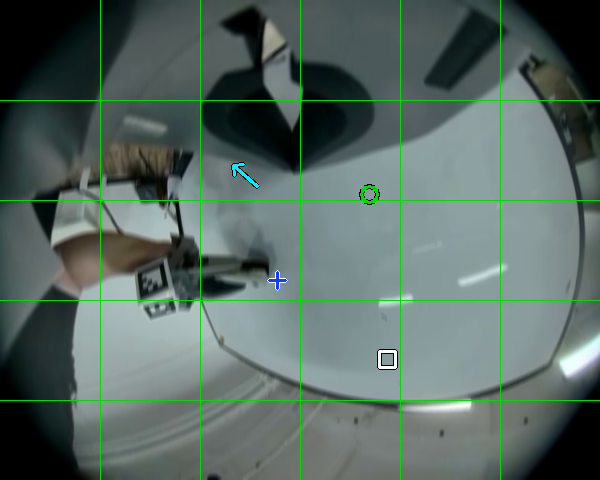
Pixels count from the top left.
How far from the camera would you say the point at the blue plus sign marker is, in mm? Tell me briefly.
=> Approximately 285 mm.
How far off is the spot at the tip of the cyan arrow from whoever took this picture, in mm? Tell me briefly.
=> Close to 313 mm.
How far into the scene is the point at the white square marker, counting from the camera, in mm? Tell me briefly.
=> About 179 mm from the camera.
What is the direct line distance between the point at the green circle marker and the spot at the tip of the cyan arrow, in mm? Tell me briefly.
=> Roughly 320 mm in a straight line.
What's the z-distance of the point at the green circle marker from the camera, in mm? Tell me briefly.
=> I'd say 172 mm.
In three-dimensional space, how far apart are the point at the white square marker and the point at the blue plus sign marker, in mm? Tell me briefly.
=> Approximately 257 mm.
